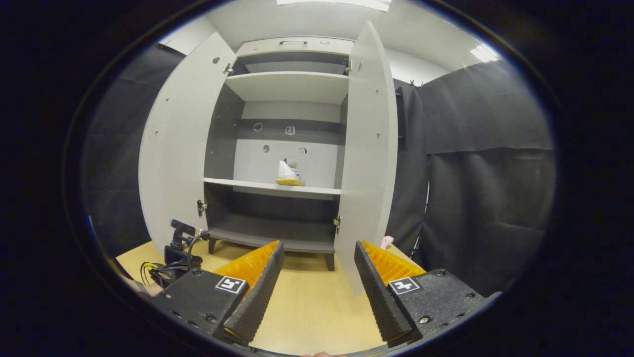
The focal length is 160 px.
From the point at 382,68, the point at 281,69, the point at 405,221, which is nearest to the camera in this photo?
the point at 382,68

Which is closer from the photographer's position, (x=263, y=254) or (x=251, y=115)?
(x=263, y=254)

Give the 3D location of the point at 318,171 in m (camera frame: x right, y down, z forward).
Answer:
(0.002, -0.057, 0.728)

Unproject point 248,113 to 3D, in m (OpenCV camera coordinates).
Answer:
(-0.353, -0.398, 0.681)

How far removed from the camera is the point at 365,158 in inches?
11.13

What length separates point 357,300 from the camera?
0.329 meters

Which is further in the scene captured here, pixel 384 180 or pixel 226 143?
pixel 226 143

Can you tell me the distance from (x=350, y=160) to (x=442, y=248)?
1013 millimetres

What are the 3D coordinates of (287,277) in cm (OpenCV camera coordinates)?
(-10.1, 35.7, 42.8)

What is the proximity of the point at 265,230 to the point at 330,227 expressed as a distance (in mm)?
263

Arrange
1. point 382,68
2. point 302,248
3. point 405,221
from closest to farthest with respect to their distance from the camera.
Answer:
point 382,68 → point 302,248 → point 405,221

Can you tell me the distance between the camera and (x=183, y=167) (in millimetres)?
329

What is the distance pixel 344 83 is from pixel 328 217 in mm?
653

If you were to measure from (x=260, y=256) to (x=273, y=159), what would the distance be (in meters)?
0.652

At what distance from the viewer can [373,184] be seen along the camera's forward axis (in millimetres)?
242

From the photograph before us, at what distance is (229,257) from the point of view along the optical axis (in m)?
0.475

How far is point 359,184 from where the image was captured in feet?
1.015

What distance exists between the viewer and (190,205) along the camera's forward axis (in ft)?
1.211

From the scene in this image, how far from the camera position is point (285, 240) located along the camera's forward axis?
1.585ft

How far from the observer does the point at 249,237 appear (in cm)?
46.9

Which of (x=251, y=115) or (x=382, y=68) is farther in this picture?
(x=251, y=115)

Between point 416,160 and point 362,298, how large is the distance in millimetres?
985

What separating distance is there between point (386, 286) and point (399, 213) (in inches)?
41.96
